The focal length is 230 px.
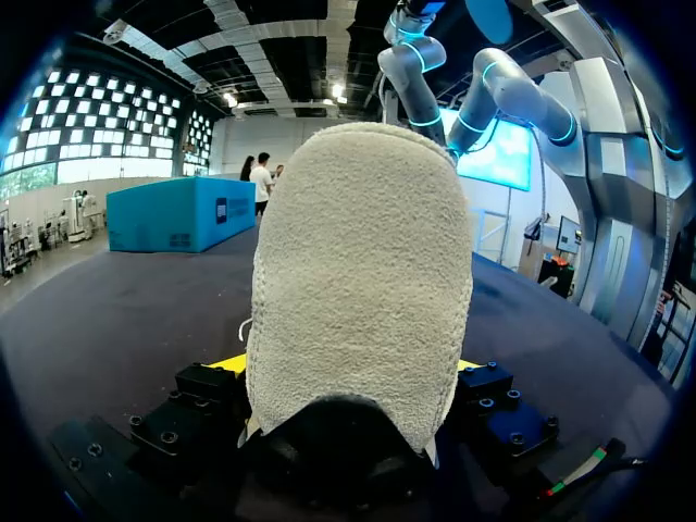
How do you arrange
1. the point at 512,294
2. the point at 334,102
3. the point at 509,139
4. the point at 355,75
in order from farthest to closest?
the point at 334,102 > the point at 355,75 > the point at 509,139 > the point at 512,294

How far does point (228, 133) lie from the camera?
214.49 inches

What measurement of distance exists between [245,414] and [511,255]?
380.1 cm

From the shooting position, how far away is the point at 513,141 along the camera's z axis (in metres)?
1.474

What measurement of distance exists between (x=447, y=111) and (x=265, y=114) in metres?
6.120

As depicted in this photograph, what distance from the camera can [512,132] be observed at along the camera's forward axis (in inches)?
56.61

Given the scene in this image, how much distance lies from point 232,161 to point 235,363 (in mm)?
7300

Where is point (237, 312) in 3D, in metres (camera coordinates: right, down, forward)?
(-0.100, 0.043, 0.194)

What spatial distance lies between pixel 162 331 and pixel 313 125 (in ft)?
24.222

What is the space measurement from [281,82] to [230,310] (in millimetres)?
5785

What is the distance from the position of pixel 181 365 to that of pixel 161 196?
361 millimetres

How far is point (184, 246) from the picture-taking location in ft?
1.135

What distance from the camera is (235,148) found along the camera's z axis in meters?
5.657

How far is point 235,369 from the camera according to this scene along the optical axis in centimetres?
7.5

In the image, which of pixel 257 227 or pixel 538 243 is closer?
pixel 257 227

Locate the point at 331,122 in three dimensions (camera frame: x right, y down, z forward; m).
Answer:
(-0.453, -4.443, 6.091)

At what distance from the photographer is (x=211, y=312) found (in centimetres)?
18.6

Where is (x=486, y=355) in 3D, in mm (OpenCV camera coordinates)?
(115, 73, 153)

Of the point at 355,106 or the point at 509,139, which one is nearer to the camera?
the point at 509,139

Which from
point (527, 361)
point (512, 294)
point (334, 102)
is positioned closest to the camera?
point (527, 361)

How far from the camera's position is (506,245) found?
9.475 feet

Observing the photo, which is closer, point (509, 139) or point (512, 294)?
point (512, 294)

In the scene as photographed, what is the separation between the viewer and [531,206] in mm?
2380
